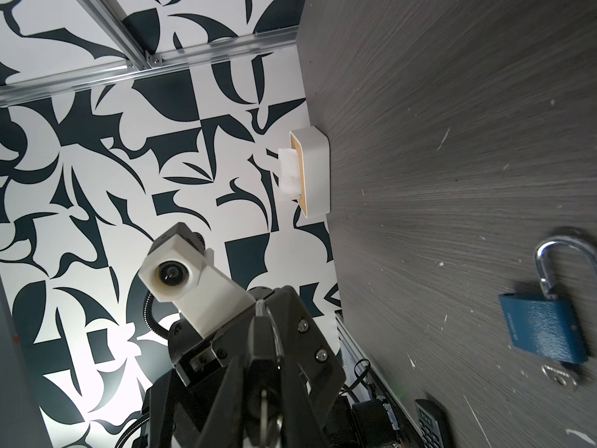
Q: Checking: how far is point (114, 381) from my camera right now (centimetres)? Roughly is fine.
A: Looks like 66 centimetres.
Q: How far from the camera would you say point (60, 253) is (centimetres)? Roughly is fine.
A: 61 centimetres or so.
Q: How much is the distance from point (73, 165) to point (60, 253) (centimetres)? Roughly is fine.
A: Roughly 24 centimetres in a straight line.
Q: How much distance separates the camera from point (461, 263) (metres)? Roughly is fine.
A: It's about 0.26 metres away.
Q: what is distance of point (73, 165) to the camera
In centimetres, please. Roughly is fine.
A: Point (73, 165) sits about 61 centimetres away.
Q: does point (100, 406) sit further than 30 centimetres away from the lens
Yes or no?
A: Yes.
